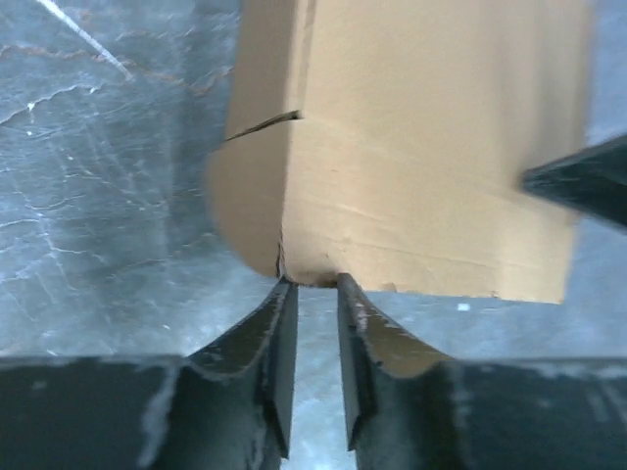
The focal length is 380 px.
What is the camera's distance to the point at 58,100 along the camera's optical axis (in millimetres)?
146

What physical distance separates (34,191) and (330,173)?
0.369 ft

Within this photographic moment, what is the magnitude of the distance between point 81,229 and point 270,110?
0.293 feet

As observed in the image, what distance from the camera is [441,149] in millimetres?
193

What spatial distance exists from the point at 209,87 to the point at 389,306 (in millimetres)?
172

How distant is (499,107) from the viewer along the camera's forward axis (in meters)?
0.225

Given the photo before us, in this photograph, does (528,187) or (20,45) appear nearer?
(20,45)

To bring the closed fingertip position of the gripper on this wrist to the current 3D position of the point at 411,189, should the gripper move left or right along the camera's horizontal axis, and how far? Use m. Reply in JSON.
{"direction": "right", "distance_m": 0.046}

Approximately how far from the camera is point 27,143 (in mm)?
141

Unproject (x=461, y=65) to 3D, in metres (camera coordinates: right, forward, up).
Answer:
(0.076, 0.202, 0.090)

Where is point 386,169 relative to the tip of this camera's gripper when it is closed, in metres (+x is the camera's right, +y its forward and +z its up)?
(0.032, 0.021, 0.048)

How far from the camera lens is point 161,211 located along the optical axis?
170 millimetres

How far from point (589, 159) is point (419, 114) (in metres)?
0.109

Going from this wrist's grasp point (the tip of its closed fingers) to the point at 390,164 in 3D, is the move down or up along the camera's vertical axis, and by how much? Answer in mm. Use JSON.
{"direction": "up", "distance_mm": 50}

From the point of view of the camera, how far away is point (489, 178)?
22.1 cm

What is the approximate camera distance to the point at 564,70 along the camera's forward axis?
279mm

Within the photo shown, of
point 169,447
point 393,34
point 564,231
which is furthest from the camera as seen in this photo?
point 564,231

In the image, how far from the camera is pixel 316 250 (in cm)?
14.9

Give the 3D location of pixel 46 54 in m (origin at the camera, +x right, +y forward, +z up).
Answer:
(-0.104, 0.144, 0.069)

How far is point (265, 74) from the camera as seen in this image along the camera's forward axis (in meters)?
0.156

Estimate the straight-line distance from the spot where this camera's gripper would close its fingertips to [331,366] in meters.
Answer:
0.099

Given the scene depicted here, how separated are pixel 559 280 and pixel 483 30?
191 millimetres

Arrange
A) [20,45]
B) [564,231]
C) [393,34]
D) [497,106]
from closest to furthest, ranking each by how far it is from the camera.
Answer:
[20,45] < [393,34] < [497,106] < [564,231]

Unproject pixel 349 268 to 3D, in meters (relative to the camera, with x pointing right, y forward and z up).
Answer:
(0.012, 0.160, -0.014)

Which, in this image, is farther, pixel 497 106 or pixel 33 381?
pixel 497 106

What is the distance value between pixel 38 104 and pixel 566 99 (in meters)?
0.326

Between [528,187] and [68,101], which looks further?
[528,187]
